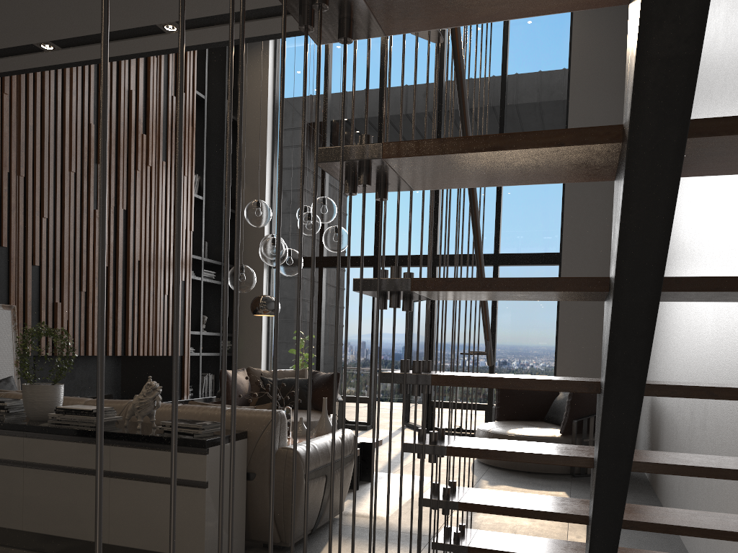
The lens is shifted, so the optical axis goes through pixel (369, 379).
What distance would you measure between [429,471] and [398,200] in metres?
4.88

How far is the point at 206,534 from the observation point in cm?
310

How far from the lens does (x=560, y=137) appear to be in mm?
1068

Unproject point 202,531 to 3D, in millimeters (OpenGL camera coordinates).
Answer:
(-817, -748, -3090)

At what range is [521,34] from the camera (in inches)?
332

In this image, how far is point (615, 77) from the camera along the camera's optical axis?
784 cm

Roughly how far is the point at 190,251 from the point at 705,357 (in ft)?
21.0

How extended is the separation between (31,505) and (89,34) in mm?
2434

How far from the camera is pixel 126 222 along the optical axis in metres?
7.00

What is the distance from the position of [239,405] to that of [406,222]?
367 cm

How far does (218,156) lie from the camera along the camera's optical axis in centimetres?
910

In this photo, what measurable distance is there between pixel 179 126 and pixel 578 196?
8.16 meters

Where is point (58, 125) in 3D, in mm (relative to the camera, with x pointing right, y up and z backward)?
(-2963, 2423, -6024)

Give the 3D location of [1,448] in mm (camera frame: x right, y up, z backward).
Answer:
(-2027, -382, -3482)

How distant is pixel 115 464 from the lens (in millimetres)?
3242

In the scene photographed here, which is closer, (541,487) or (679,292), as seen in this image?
(679,292)

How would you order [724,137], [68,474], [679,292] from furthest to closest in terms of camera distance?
[68,474] → [679,292] → [724,137]

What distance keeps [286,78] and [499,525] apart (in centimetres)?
795

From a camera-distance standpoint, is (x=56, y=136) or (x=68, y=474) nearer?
(x=68, y=474)

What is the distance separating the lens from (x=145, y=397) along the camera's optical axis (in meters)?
3.35

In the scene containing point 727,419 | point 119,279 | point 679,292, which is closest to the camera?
point 679,292

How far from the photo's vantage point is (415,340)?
9.51 m
